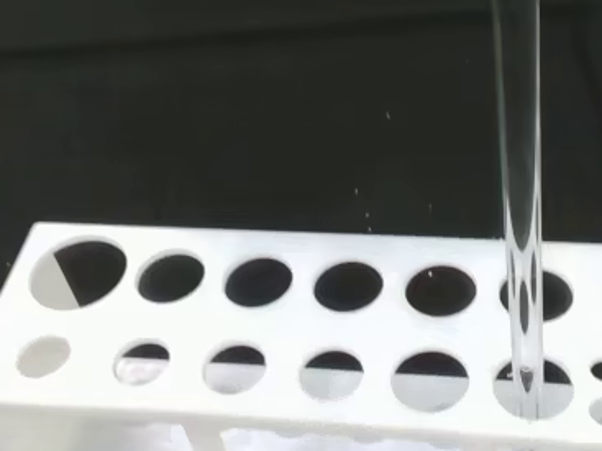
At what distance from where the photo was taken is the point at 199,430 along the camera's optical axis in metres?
0.296

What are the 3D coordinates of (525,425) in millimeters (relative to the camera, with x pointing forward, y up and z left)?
(269, -54, -61)

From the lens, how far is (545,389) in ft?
0.930

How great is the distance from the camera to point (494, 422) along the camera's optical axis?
10.64 inches

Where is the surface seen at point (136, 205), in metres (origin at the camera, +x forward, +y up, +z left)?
(0.472, 0.009, 0.076)

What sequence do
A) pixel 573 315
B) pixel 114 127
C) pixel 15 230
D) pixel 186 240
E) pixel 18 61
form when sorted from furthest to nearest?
pixel 18 61
pixel 114 127
pixel 15 230
pixel 186 240
pixel 573 315

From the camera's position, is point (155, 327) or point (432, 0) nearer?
point (155, 327)

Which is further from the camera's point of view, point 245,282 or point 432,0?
point 432,0

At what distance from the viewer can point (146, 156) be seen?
19.44 inches

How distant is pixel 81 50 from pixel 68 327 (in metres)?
0.279

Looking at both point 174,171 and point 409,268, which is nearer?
point 409,268

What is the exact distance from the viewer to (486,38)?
52.1 cm

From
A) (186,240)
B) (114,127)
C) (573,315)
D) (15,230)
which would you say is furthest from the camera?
(114,127)

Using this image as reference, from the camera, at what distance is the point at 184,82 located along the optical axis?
20.80 inches

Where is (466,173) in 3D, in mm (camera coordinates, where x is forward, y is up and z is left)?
(458, 24, -76)

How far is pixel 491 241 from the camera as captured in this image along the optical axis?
31.5 cm

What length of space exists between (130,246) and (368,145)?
0.175 m

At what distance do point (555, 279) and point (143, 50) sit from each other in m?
0.297

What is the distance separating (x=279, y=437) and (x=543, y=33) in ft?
0.870

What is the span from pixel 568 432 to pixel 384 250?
0.084 meters

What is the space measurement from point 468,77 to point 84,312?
25.9cm

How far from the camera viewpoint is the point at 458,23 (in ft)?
1.744

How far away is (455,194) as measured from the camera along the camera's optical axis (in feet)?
1.478
